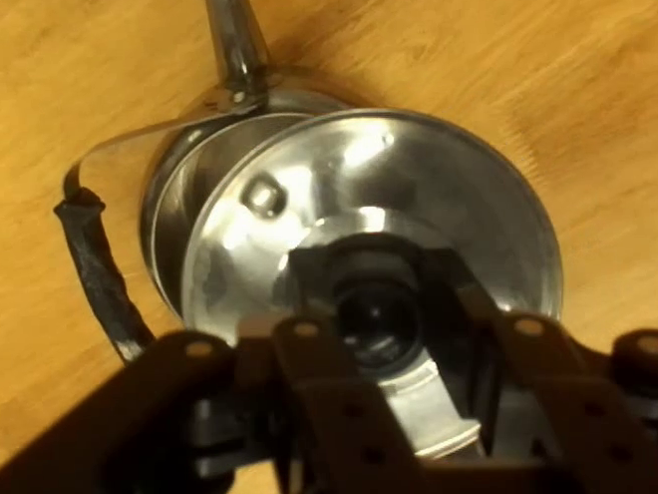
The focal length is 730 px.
[INFO] estimated depth of the point at column 401, row 100: 32 cm
[INFO] distance camera to the point at column 534, row 290: 19 cm
[INFO] the lid near column 355, row 176 depth from viewpoint: 18 cm
[INFO] the point at column 431, row 217 distance from viewpoint: 18 cm
[INFO] depth of the point at column 399, row 196: 18 cm
